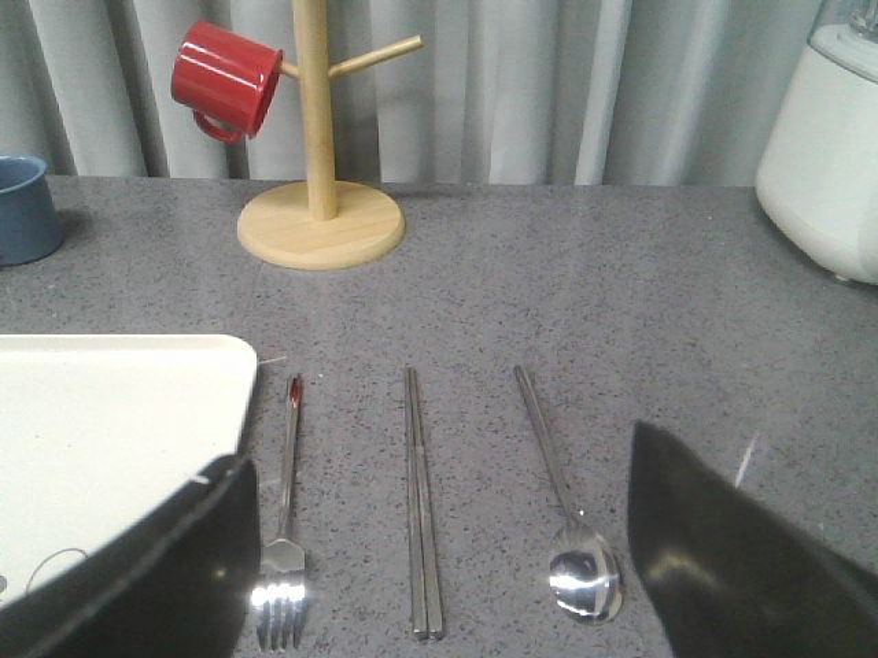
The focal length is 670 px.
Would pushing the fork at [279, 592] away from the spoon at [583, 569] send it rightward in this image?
No
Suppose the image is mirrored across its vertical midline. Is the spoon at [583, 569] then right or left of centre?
Left
